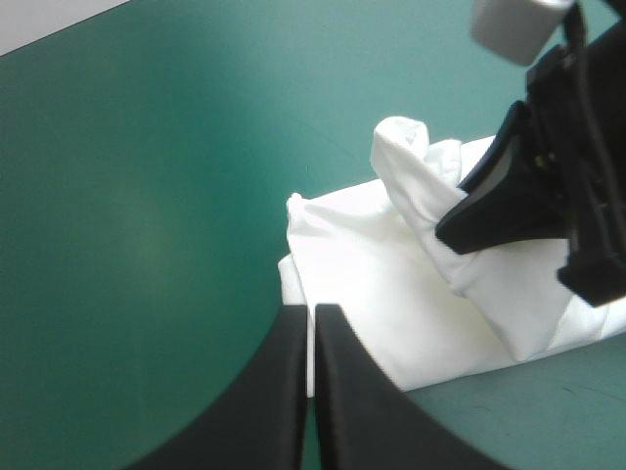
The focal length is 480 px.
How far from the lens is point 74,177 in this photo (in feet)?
1.622

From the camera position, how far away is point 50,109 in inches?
20.97

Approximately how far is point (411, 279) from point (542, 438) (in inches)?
5.41

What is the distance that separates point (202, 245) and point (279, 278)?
79 millimetres

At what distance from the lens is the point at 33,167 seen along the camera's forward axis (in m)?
0.510

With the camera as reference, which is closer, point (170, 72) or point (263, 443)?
point (263, 443)

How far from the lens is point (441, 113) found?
0.433 metres

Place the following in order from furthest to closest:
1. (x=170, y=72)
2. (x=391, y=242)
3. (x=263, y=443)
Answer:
(x=170, y=72), (x=391, y=242), (x=263, y=443)

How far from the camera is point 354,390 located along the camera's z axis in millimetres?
79

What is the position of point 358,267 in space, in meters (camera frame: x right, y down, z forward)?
(0.037, 0.043, 0.364)

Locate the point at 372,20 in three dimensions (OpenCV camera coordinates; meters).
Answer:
(0.063, -0.190, 0.484)

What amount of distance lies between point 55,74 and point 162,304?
0.307 meters

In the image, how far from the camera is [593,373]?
34.2cm

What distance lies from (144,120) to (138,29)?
12.1cm

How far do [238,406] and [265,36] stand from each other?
0.480 meters

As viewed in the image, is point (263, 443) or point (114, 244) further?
point (114, 244)

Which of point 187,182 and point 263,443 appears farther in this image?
point 187,182

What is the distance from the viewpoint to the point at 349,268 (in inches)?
14.38

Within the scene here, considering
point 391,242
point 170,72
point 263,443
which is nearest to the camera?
point 263,443

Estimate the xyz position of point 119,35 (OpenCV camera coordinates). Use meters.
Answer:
(-0.213, -0.197, 0.549)

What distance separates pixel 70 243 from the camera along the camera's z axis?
469 millimetres

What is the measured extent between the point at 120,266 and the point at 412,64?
13.02 inches

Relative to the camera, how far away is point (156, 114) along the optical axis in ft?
1.639
